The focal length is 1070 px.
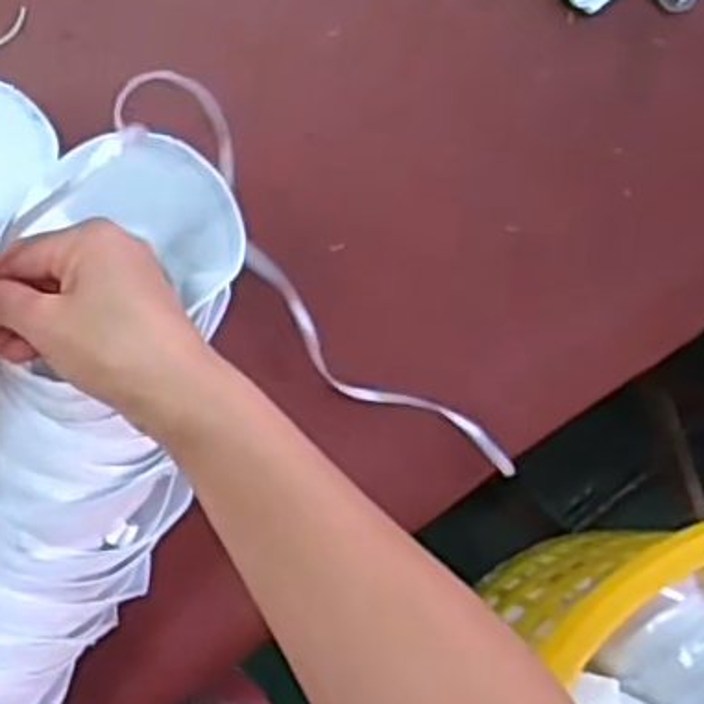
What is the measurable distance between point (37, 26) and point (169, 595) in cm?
36.0

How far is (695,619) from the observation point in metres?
0.709

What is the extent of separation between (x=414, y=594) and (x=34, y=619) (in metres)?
0.228

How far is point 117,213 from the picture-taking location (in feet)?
1.788

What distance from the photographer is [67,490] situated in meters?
0.538

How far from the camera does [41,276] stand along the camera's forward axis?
481 millimetres

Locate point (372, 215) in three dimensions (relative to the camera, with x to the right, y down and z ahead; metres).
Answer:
(0.012, -0.089, 0.694)

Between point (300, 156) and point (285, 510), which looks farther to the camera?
point (300, 156)

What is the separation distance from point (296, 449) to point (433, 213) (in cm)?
30.4

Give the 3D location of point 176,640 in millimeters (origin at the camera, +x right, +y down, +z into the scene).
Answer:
(-108, 174, 657)

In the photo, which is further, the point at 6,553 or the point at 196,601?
the point at 196,601

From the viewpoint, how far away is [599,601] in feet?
2.181

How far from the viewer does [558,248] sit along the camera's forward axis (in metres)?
0.721

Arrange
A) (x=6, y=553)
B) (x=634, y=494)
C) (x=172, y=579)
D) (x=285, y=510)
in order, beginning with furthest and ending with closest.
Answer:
1. (x=634, y=494)
2. (x=172, y=579)
3. (x=6, y=553)
4. (x=285, y=510)

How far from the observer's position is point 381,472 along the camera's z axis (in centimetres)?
68.8

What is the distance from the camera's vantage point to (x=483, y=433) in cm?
69.2

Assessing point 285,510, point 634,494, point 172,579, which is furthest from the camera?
point 634,494

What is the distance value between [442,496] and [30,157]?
33.4 cm

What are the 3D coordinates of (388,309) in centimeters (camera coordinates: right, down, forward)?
(2.2, -2.8, 68.7)

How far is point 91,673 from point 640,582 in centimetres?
32.5

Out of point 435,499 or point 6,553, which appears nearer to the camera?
point 6,553

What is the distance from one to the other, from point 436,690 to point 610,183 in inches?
16.86

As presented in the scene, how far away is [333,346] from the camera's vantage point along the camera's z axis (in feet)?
2.213
